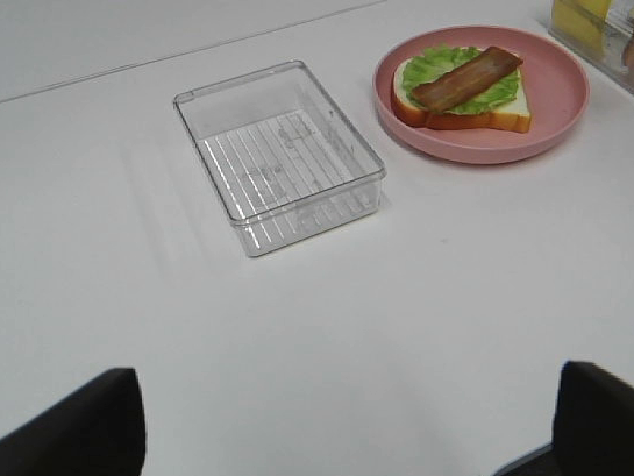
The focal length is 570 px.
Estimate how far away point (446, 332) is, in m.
0.418
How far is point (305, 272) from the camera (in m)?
0.460
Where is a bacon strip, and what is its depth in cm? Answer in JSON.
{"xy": [472, 78], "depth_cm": 56.3}
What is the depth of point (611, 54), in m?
0.604
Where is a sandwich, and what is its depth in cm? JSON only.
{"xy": [447, 87], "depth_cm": 55.8}
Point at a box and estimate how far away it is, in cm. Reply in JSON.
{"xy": [294, 173], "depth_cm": 53.8}
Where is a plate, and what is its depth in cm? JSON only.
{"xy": [555, 82], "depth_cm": 59.2}
